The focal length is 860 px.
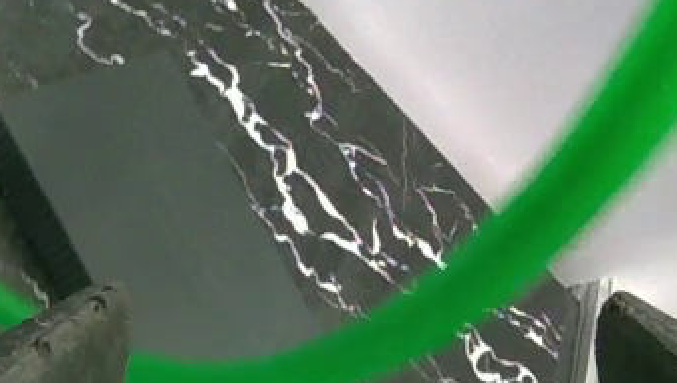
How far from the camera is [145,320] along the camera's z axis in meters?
0.362

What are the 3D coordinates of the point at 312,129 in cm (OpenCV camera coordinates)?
(-1.5, -3.7, 52.1)

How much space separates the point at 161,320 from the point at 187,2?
19.7 cm

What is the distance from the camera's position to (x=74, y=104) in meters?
0.377

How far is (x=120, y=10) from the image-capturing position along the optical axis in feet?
1.460

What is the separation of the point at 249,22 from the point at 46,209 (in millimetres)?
204

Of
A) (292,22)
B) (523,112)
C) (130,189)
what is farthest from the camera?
(523,112)

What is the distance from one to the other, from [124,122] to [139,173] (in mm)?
25

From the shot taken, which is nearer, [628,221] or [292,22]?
[292,22]

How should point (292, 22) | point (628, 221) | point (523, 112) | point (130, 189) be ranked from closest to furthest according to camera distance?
point (130, 189) → point (292, 22) → point (523, 112) → point (628, 221)

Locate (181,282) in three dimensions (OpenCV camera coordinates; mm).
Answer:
(-69, 40, 381)

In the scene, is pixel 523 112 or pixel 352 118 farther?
pixel 523 112

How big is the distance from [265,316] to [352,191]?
137mm

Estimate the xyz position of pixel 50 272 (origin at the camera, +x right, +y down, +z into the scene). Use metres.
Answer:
(-0.120, 0.034, 0.364)

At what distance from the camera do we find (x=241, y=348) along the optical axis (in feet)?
1.289

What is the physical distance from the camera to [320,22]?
0.563 m

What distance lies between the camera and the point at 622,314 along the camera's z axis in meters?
0.133

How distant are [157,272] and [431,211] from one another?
0.247 meters

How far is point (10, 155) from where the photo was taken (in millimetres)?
353

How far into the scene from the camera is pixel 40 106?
36.4 cm

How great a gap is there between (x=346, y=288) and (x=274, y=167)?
0.080 metres

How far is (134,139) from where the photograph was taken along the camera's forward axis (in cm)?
39.2

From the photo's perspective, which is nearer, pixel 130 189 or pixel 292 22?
pixel 130 189
